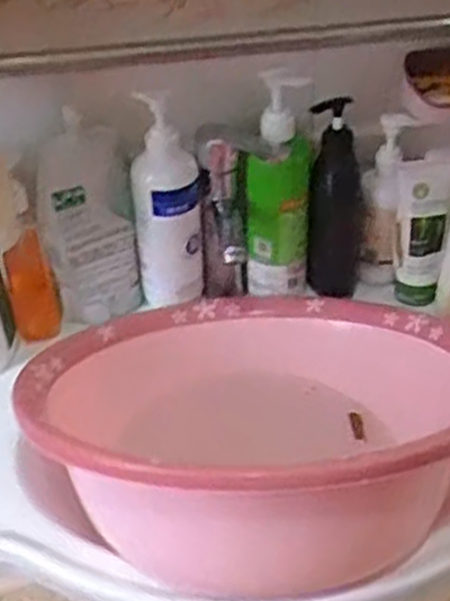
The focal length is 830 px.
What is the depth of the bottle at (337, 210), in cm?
85.4
